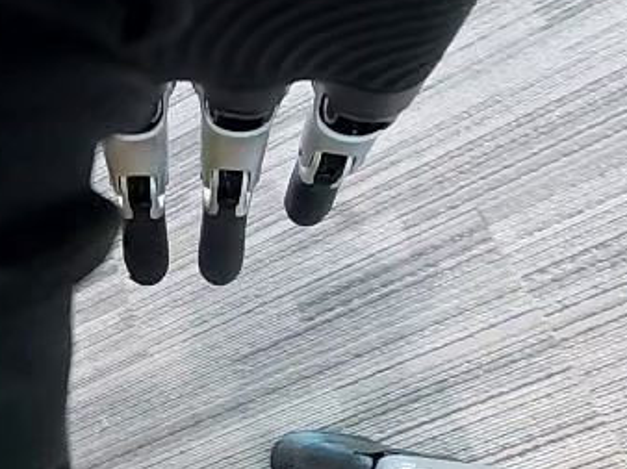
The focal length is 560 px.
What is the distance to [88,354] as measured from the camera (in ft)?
1.961

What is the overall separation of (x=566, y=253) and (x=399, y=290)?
0.145 meters

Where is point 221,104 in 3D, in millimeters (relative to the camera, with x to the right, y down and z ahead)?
(-18, -25, 112)

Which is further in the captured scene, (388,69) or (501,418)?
(501,418)

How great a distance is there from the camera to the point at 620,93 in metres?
0.601

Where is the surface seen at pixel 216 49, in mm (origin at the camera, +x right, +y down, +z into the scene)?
(-13, -24, 74)

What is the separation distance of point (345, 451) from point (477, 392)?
13.0cm

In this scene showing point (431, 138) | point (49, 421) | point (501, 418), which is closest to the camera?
point (49, 421)

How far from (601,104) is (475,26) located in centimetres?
14.4

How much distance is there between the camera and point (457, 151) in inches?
23.93

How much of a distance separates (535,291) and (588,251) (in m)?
0.057

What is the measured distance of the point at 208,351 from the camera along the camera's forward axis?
1.908 feet

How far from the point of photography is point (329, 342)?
0.568m

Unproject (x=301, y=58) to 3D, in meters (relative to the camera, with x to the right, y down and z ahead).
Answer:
(-0.002, -0.024, 0.082)

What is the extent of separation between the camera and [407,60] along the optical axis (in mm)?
94

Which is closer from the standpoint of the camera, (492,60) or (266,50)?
(266,50)

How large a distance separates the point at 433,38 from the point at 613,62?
594 mm

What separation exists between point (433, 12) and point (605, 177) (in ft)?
1.820

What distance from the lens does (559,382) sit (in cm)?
53.2

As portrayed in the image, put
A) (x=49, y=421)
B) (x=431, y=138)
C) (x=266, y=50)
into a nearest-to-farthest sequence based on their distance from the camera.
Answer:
(x=49, y=421) < (x=266, y=50) < (x=431, y=138)

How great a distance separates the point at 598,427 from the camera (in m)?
0.517

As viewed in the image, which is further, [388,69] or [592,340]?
[592,340]

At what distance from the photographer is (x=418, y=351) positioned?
55.5cm
